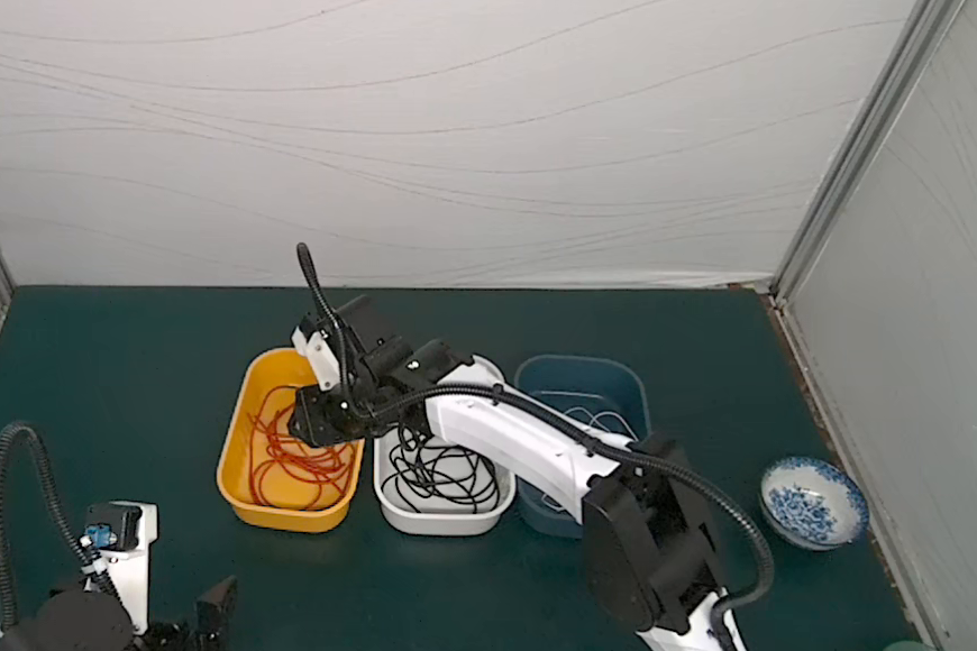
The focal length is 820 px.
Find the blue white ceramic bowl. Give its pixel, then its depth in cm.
(805, 502), 99.2 cm
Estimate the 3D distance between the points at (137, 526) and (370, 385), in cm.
27.0
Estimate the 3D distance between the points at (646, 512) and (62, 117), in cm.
84.0
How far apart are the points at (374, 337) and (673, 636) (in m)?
0.362
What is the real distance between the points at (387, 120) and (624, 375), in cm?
44.7
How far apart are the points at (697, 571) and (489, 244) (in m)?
0.676
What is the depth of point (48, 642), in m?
0.474
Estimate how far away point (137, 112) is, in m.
1.041
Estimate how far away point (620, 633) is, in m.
0.618
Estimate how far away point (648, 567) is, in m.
0.595
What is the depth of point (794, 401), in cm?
111.8
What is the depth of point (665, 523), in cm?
62.9
